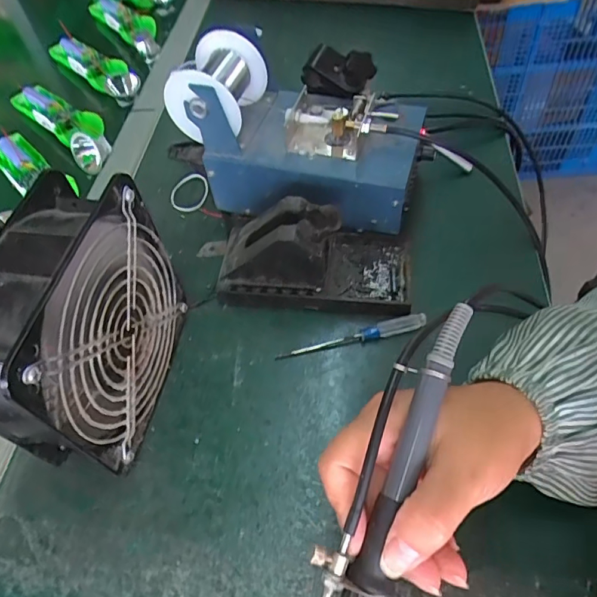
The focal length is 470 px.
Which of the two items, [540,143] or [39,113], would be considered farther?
[540,143]

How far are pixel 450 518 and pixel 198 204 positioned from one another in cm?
37.4

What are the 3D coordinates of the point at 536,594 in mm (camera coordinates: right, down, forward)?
(136, 169, 270)

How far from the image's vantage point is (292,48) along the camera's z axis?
2.591 ft

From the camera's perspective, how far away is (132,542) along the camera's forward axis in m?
0.300

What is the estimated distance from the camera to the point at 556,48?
1.153 meters

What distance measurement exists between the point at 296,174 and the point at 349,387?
0.180m

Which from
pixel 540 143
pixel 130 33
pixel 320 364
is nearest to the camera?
pixel 320 364

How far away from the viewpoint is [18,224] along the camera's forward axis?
267 mm

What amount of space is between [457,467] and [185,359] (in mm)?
231

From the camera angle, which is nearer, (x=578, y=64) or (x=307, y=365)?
(x=307, y=365)

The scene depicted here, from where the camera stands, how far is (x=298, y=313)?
0.395 m

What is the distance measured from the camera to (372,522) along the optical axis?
0.210 metres

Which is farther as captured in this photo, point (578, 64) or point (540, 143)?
point (540, 143)

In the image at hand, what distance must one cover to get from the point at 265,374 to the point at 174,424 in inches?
3.00

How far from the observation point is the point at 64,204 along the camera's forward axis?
0.295m

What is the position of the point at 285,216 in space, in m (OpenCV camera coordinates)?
(-0.010, -0.064, 0.370)

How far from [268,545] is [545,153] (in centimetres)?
152.4

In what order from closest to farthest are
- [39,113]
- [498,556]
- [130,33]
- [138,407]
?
[498,556]
[138,407]
[39,113]
[130,33]

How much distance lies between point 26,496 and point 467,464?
0.945ft

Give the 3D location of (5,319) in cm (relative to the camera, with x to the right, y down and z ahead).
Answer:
(-14.6, 1.0, 23.7)

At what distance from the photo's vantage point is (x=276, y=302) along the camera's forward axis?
0.394m

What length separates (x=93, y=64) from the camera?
2.103ft
